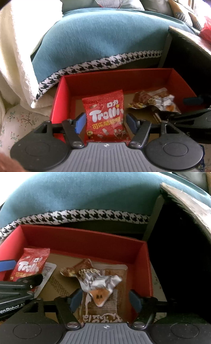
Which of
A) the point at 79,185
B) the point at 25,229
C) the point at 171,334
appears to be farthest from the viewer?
the point at 25,229

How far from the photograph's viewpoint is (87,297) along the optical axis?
0.16 metres

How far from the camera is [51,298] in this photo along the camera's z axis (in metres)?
0.17

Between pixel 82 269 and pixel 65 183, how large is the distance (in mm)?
161

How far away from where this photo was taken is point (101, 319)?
0.14m

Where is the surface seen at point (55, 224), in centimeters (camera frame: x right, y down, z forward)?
(-9.8, -6.6, 19.8)

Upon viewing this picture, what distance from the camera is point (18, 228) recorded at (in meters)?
0.19

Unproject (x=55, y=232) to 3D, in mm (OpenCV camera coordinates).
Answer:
(-98, -51, 201)

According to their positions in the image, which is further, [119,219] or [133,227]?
[133,227]

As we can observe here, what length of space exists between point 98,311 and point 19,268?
159 mm

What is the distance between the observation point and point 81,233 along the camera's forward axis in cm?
19.7

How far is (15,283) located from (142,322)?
12.8 cm

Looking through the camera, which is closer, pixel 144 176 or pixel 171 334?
pixel 171 334

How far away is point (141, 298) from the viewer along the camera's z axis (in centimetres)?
9.6

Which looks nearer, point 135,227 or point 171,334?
point 171,334

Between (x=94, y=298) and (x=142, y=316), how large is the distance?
10.3 centimetres

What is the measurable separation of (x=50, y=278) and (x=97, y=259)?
0.339 ft

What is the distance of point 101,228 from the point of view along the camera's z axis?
238mm

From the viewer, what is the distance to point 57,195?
169mm

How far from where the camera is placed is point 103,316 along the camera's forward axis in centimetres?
14.4

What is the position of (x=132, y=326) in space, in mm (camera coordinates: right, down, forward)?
(15, 38, 53)

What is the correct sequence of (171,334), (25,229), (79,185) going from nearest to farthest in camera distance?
(171,334)
(79,185)
(25,229)

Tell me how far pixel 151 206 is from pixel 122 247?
116mm
